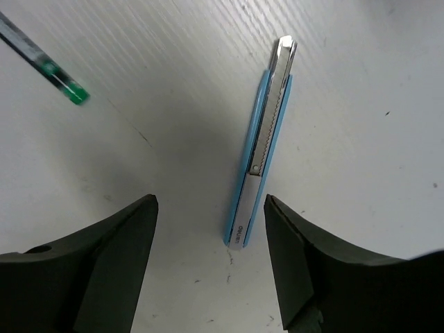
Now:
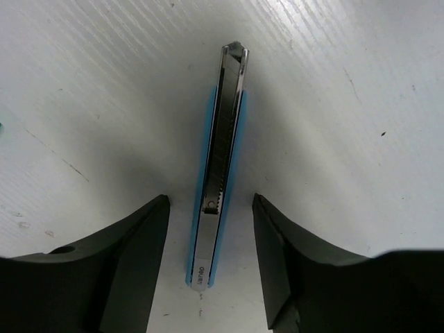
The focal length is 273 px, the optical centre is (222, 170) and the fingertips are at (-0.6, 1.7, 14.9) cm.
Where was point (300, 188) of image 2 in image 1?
[323, 157]
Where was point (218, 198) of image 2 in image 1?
[261, 163]
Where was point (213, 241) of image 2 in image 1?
[253, 201]
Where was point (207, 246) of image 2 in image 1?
[247, 206]
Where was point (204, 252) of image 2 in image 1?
[244, 211]
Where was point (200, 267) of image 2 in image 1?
[239, 226]
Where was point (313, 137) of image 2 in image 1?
[336, 115]
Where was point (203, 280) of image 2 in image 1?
[240, 239]
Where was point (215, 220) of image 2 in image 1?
[257, 181]
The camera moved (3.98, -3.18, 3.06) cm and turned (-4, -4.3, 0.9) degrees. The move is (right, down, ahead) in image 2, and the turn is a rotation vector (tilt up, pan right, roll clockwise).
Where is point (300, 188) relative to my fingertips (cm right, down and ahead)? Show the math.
In image 1: (323, 157)
Lens distortion: small
With the camera's turn undone = (323, 157) rotated by (4, 4.3, -0.9) degrees = (347, 135)
Parallax in y = 135 - 188 = -53 px
Pixels from centre = 135 - 170 = -35 px
Depth = (focal length × move down - pixels from centre × move ahead) / parallax = (273 × (-3.18) - (-35) × 3.06) / (-53) = (-868.14 - (-107.1)) / (-53) = -761.04 / (-53) = 14.4 cm
Right of the camera = (x - centre x) × depth / focal length = (300 - 222) × 14.4 / 273 = 4.1 cm
Down from the camera = (y - centre y) × depth / focal length = (188 - 170) × 14.4 / 273 = 0.9 cm
From the fingertips = (right, down, depth) - fingertips = (4.1, 0.9, 14.4) - (-0.6, 1.7, 14.9) = (4.7, -0.8, -0.5) cm
Is that point where the fingertips would close? maybe
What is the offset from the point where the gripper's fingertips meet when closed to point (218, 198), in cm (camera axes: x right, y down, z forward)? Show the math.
In image 1: (261, 163)
Lens distortion: small
With the camera's turn undone = (261, 163) rotated by (4, 4.3, -0.9) degrees = (282, 143)
Parallax in x = 282 - 218 = 64 px
Pixels from centre = 282 - 222 = 60 px
Depth = (focal length × move right - pixels from centre × move ahead) / parallax = (273 × 3.98 - 60 × 3.06) / 64 = (1086.54 - 183.6) / 64 = 902.94 / 64 = 14.1 cm
Right of the camera = (x - centre x) × depth / focal length = (218 - 222) × 14.1 / 273 = -0.2 cm
Down from the camera = (y - centre y) × depth / focal length = (198 - 170) × 14.1 / 273 = 1.4 cm
From the fingertips = (right, down, depth) - fingertips = (-0.2, 1.4, 14.1) - (-0.6, 1.7, 14.9) = (0.4, -0.3, -0.8) cm
Is that point where the fingertips would close? yes
